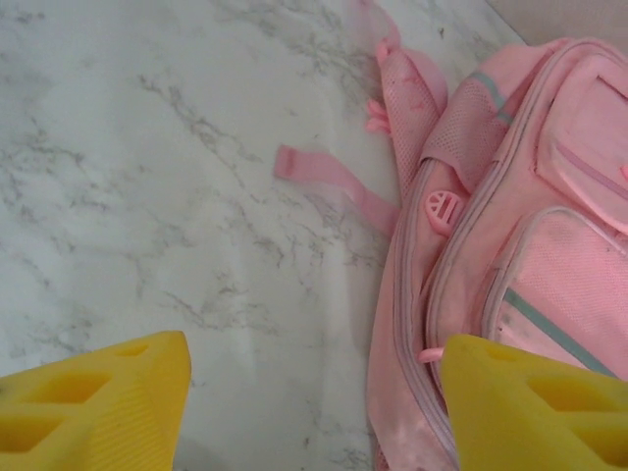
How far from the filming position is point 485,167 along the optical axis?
32.7 centimetres

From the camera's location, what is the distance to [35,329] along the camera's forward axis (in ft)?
0.697

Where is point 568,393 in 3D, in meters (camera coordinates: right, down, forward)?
(0.047, 0.029, 0.070)

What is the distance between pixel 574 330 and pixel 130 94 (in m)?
0.338

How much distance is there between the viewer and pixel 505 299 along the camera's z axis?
0.250 m

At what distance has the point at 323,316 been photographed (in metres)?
0.288

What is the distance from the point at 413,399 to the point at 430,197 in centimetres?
15.0

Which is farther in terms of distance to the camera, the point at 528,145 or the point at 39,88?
the point at 528,145

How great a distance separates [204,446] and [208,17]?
30.1cm

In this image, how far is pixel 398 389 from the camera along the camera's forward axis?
9.85 inches

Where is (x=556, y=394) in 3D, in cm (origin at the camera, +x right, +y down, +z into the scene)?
(4.6, 3.0, 7.1)

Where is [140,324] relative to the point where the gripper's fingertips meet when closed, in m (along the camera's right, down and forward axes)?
(-0.107, 0.026, 0.140)

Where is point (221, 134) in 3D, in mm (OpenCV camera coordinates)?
(-66, -71, 277)

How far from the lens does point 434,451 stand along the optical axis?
24.2cm

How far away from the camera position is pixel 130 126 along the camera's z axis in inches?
9.88

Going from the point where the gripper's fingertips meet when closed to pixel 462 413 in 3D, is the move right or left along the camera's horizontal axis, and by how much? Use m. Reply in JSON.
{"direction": "right", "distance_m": 0.032}

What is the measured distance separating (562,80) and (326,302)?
0.289 metres

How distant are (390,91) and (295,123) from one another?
8.3 centimetres

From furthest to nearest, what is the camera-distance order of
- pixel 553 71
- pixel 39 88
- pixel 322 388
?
pixel 553 71
pixel 322 388
pixel 39 88

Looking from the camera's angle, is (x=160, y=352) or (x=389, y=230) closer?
(x=160, y=352)

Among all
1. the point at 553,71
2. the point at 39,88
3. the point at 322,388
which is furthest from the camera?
the point at 553,71

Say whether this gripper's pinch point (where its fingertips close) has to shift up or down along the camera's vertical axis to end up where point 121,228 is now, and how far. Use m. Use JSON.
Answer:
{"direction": "up", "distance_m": 0.033}

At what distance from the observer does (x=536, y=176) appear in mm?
296

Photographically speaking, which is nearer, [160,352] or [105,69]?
[160,352]

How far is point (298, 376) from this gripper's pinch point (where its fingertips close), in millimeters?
192

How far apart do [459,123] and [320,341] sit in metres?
0.207

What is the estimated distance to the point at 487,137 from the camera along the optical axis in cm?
33.1
